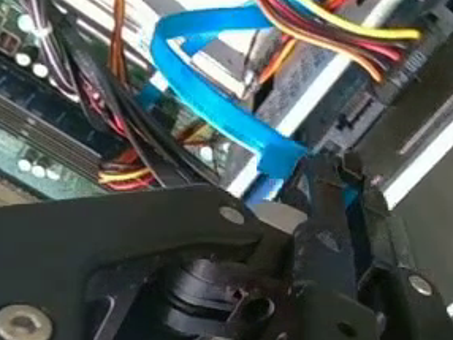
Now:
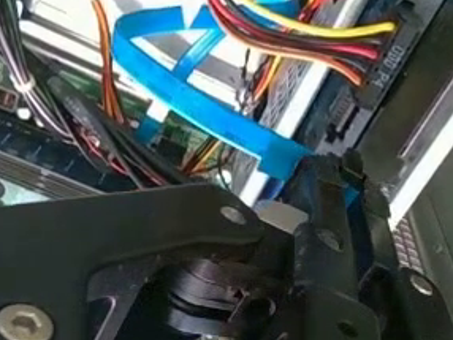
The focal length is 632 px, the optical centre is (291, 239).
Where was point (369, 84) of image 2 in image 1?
[389, 82]
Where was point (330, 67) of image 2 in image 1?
[354, 60]
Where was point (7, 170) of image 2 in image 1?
out of view
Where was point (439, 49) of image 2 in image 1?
[451, 63]
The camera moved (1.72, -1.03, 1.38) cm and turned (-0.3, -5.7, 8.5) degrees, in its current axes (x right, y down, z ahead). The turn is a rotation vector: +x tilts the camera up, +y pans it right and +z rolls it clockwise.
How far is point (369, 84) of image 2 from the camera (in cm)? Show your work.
In image 1: (389, 82)
Lens distortion: small
Corrected for the turn = (389, 82) rotated by (0.3, 5.7, -8.5) degrees = (429, 58)
Shift in x = 429 - 369 = 60 px
Pixels from centre = 429 - 291 = 138 px
Depth = (focal length * move right - pixels from centre * move ahead) / shift = (632 * 1.72 - 138 * 1.38) / 60 = (1087.04 - 190.44) / 60 = 896.6 / 60 = 14.9 cm
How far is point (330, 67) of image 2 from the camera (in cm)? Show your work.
In image 1: (354, 60)
Lens distortion: small
Corrected for the turn = (354, 60) rotated by (0.3, 5.7, -8.5) degrees = (390, 42)
Shift in x = 390 - 330 = 60 px
Pixels from centre = 390 - 291 = 99 px
Depth = (focal length * move right - pixels from centre * move ahead) / shift = (632 * 1.72 - 99 * 1.38) / 60 = (1087.04 - 136.62) / 60 = 950.42 / 60 = 15.8 cm
